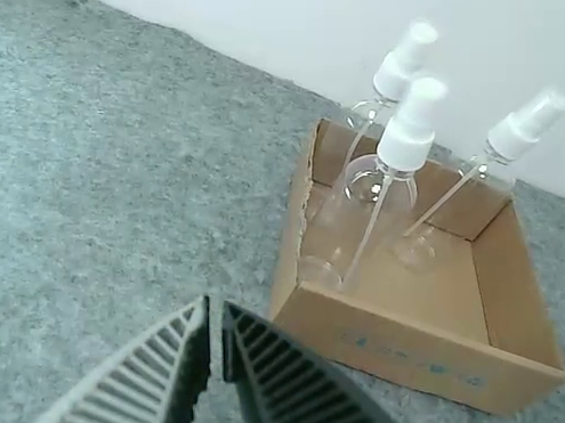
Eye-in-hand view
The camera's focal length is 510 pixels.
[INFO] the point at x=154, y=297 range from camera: 0.305 metres.
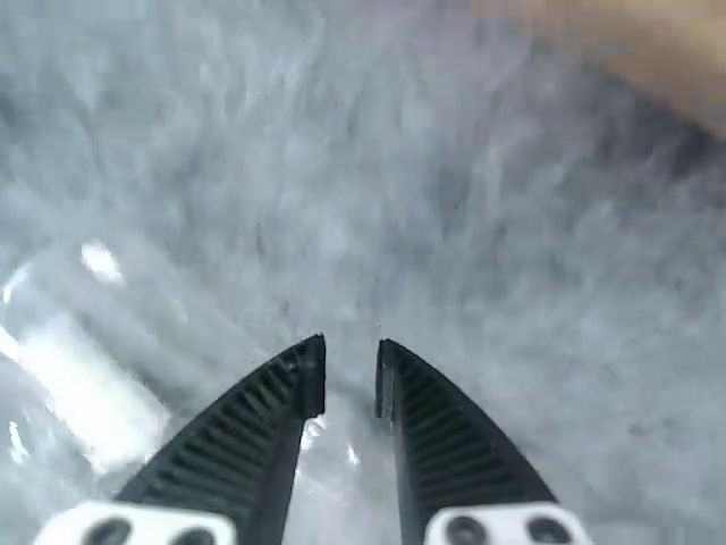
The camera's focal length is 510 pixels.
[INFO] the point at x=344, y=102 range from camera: 0.119 metres.
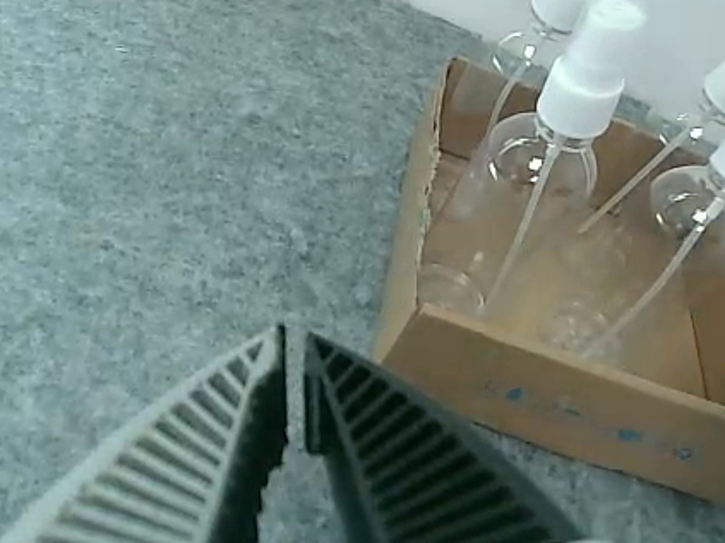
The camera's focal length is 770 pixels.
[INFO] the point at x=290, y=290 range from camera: 0.319 metres.
